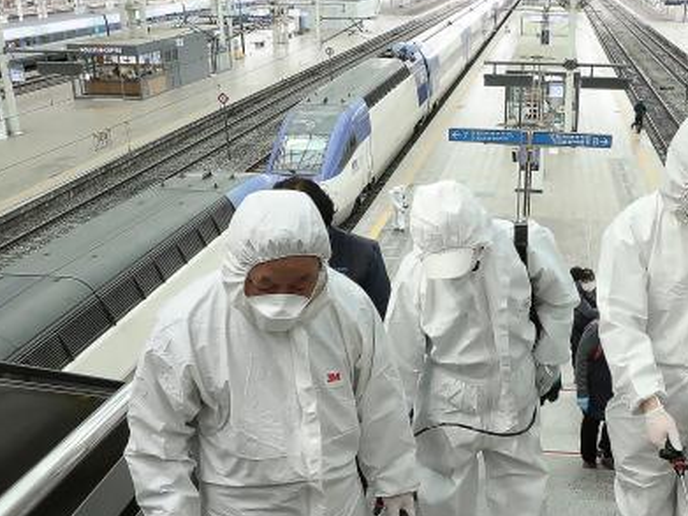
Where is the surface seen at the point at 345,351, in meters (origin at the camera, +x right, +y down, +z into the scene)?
(0.01, 0.25, 2.33)

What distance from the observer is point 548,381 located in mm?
3509

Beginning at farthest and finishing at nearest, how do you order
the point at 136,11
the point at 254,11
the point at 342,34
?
the point at 254,11, the point at 342,34, the point at 136,11

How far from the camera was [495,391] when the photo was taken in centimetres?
329

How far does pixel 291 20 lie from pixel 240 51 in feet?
38.5

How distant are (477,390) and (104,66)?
71.0ft

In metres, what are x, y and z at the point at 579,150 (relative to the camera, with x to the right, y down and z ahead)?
(4.96, -2.25, 17.91)

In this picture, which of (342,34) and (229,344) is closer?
(229,344)

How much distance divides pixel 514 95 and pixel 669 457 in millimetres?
13459

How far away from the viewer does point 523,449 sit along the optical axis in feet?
11.1

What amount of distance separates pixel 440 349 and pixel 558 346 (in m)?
0.50

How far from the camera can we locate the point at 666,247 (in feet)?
9.29

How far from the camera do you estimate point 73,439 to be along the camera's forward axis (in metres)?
2.11

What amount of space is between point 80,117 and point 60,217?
7.32 meters

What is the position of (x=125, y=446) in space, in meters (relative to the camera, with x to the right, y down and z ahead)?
(-0.57, 0.51, 2.46)

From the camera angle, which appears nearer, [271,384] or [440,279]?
[271,384]

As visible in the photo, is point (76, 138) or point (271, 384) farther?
point (76, 138)

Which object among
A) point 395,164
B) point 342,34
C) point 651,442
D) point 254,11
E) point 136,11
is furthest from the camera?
point 254,11

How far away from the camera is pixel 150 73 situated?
23763mm

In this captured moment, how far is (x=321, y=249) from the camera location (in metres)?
2.17

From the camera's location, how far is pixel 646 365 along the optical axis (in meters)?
2.68

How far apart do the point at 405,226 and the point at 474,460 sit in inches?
378

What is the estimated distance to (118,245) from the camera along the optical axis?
8.21m
